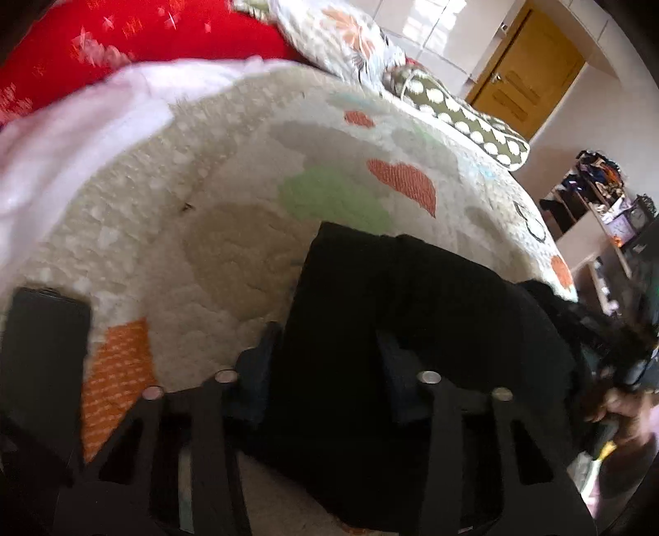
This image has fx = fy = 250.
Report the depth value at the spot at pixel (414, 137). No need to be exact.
13 in
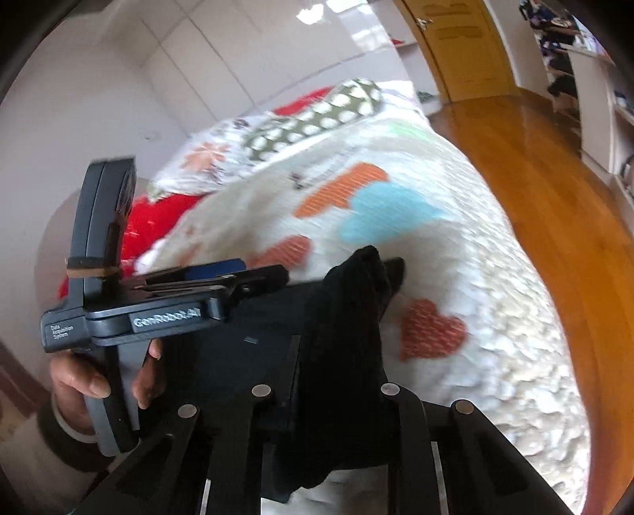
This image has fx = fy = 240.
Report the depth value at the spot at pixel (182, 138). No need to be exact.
74 in
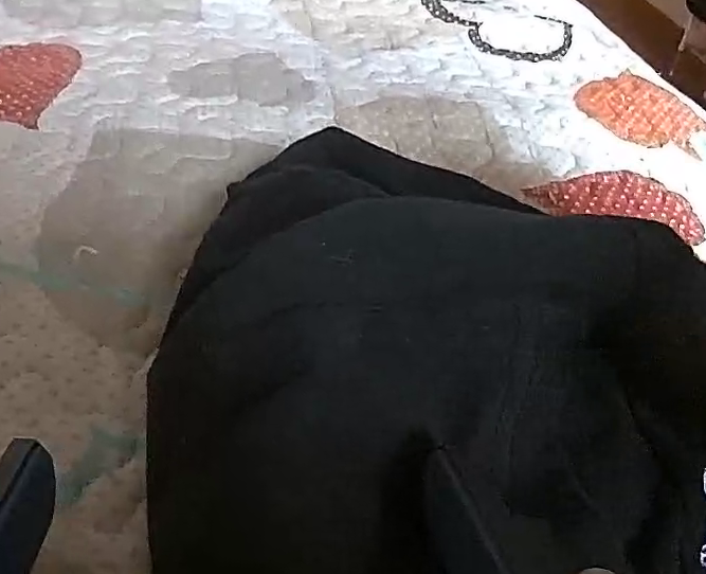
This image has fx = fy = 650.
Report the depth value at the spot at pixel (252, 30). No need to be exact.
13 in
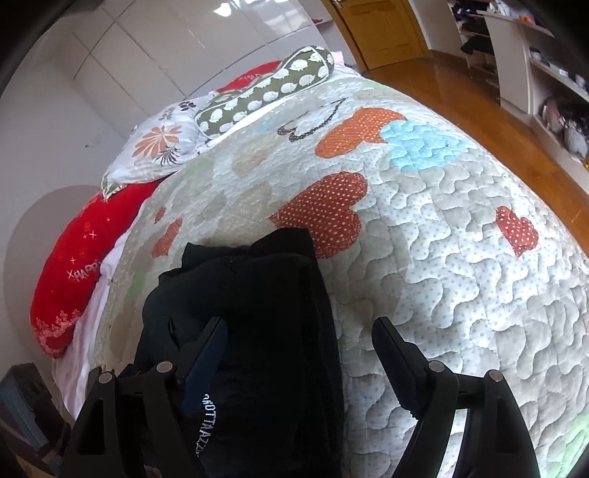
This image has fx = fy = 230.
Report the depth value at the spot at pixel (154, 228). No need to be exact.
17 in
